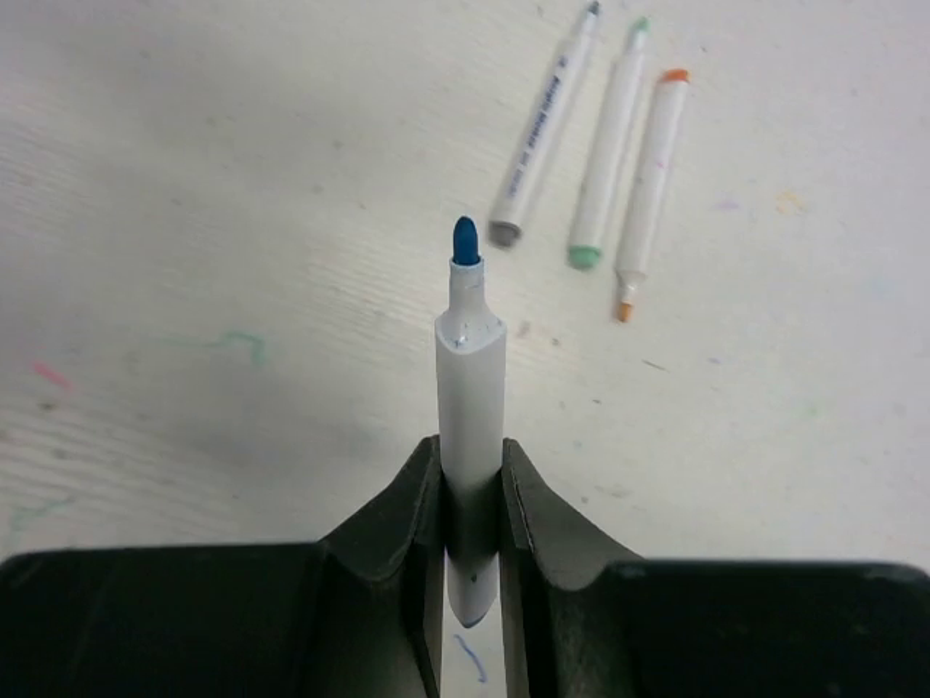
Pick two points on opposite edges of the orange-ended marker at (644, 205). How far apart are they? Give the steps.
True span ~ 11.3 cm
Opposite edges: (619, 317), (677, 68)
Span in the image = sqrt((677 - 619)**2 + (317 - 68)**2) = 256 px
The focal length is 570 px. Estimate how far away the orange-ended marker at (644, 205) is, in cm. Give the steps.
Distance from the camera = focal length * true span / span in the image = 570 * 11.3 / 256 = 25.2 cm
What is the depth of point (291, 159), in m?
0.21
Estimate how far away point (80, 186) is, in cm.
18.8
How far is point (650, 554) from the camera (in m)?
0.25
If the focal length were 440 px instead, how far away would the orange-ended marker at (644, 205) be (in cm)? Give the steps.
Distance from the camera = focal length * true span / span in the image = 440 * 11.3 / 256 = 19.4 cm
